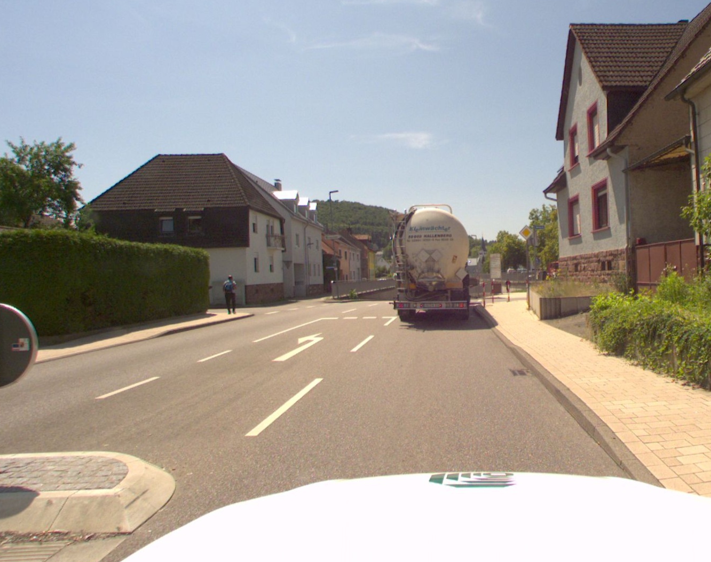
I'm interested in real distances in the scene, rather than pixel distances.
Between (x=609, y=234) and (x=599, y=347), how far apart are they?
9.46m

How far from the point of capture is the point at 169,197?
39.9 m

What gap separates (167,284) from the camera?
20.1 m

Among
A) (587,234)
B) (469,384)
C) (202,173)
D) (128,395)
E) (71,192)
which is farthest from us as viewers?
(202,173)

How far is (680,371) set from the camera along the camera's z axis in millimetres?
5809

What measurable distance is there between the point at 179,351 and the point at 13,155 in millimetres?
18395

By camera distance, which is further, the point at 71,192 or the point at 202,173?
the point at 202,173

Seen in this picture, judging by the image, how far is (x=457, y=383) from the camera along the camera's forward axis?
7.35 m

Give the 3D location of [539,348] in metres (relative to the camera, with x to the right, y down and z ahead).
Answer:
(3.51, 1.27, 9.31)

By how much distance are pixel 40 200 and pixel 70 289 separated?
506 inches

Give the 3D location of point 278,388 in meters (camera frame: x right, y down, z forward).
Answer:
(-1.01, 1.52, 7.86)

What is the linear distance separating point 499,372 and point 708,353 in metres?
3.30

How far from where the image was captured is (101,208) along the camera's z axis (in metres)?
39.7

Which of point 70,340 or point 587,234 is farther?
point 587,234

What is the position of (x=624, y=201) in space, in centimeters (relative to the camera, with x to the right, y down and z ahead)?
(827, -243, 1456)

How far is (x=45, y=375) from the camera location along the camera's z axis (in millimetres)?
10173

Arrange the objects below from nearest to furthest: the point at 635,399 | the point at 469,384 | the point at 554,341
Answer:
the point at 635,399 → the point at 469,384 → the point at 554,341

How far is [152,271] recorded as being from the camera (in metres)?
19.2

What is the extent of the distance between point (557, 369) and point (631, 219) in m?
9.39

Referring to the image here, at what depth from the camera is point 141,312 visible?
60.5 ft

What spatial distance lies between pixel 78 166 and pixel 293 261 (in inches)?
989

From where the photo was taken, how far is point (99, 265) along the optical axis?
16407 mm

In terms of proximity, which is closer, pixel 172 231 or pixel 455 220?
pixel 455 220
